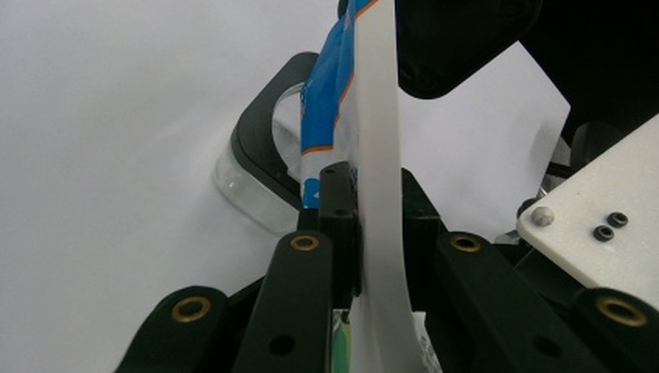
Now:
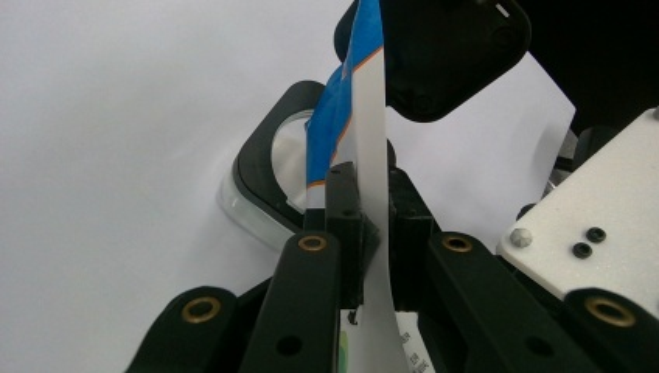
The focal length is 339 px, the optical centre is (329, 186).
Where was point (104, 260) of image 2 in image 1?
[93, 237]
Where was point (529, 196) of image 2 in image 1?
[527, 191]
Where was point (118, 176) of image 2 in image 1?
[110, 151]
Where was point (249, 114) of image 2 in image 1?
[247, 95]
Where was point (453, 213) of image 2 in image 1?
[451, 204]
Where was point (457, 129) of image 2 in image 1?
[456, 121]
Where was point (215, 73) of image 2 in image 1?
[213, 53]
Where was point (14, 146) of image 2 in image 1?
out of view
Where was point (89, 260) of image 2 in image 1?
[76, 236]
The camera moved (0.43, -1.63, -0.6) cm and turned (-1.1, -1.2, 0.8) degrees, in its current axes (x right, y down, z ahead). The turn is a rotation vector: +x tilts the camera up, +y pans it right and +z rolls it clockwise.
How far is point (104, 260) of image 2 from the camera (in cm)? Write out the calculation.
Match in image 1: (93, 237)
Lens distortion: small
With the camera's turn undone = (93, 237) rotated by (1.1, 1.2, -0.8) degrees = (105, 233)
Parallax in y = 233 − 260 = -27 px
Pixels from centre = 233 − 186 = 47 px
Depth = (focal length × move down − pixels from centre × move ahead) / parallax = (339 × (-1.63) − 47 × (-0.6)) / (-27) = (-552.57 − (-28.2)) / (-27) = -524.37 / (-27) = 19.4 cm
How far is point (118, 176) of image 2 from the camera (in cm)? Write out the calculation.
Match in image 1: (110, 151)
Lens distortion: small
With the camera's turn undone = (110, 151) rotated by (1.1, 1.2, -0.8) degrees = (119, 148)
Parallax in y = 148 − 176 = -28 px
Pixels from centre = 148 − 186 = -38 px
Depth = (focal length × move down − pixels from centre × move ahead) / parallax = (339 × (-1.63) − (-38) × (-0.6)) / (-28) = (-552.57 − 22.8) / (-28) = -575.37 / (-28) = 20.5 cm
